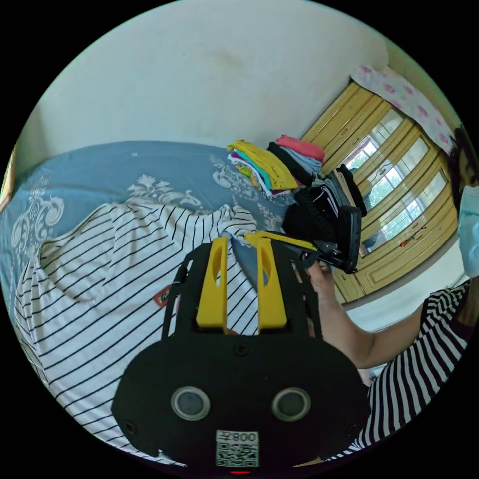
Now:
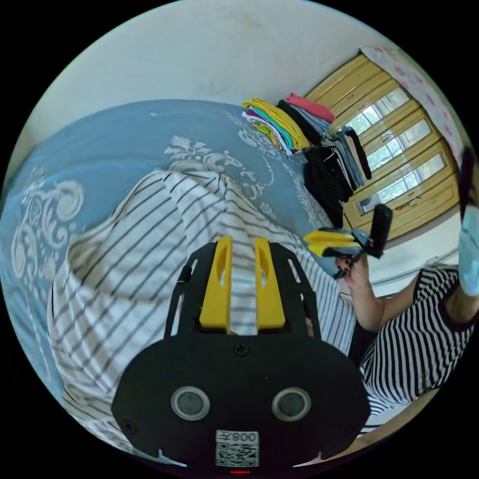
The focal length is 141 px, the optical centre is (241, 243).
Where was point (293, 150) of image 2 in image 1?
[274, 191]
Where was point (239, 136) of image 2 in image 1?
[212, 177]
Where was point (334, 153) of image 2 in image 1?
[324, 192]
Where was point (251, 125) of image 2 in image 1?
[233, 167]
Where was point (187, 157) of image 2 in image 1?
[144, 194]
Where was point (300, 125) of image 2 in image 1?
[288, 166]
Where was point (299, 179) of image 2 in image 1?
[274, 220]
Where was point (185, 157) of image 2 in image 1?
[142, 194]
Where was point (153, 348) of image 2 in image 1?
on the gripper
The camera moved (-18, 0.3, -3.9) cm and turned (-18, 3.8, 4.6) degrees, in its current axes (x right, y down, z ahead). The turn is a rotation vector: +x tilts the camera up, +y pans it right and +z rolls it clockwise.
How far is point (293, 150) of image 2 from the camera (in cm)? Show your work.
Same point in image 1: (274, 191)
Lens distortion: too large to triangulate
Depth ≈ 62.0 cm
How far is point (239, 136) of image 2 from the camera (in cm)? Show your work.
Same point in image 1: (212, 177)
Lens distortion: too large to triangulate
Depth ≈ 47.8 cm
